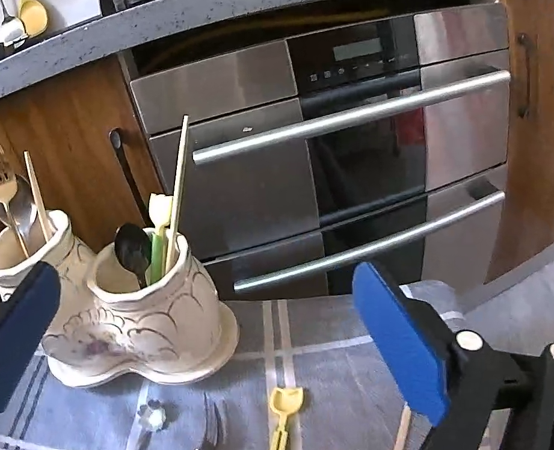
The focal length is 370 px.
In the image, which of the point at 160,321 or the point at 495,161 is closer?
the point at 160,321

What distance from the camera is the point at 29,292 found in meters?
0.084

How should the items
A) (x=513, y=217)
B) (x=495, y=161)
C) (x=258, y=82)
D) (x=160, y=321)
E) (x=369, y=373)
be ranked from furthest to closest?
(x=513, y=217)
(x=495, y=161)
(x=258, y=82)
(x=369, y=373)
(x=160, y=321)

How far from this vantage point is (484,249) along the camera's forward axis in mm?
711

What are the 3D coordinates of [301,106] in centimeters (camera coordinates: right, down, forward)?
(3.5, -15.3, 46.7)

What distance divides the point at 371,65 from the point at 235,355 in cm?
39.2

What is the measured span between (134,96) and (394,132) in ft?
1.207

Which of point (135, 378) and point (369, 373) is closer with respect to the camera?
point (369, 373)

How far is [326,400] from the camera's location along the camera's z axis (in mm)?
269

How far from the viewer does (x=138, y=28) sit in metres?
0.342

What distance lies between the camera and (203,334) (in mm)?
273

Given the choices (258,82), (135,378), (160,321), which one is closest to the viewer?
(160,321)

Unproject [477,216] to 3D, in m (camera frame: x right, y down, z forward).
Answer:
(0.393, -0.001, 0.645)

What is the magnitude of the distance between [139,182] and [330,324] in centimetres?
30.9

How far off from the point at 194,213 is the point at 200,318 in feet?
0.898

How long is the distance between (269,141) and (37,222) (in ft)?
0.903

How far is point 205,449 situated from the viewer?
0.246m

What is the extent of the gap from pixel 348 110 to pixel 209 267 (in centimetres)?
30.9

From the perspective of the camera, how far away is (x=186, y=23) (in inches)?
13.82

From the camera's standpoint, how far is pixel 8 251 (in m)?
0.251

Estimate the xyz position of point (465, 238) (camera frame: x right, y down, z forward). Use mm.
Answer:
(377, 40, 671)

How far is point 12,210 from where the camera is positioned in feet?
0.817

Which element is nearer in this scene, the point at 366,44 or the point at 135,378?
the point at 135,378
